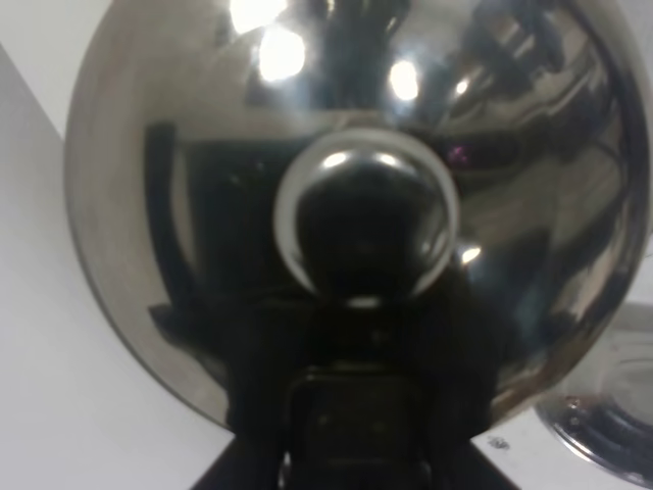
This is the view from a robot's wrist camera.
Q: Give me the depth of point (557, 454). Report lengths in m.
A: approx. 0.298m
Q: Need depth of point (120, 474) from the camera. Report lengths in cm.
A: approx. 43.5cm
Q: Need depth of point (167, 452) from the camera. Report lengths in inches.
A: approx. 18.3in
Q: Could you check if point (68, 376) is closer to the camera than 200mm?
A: no
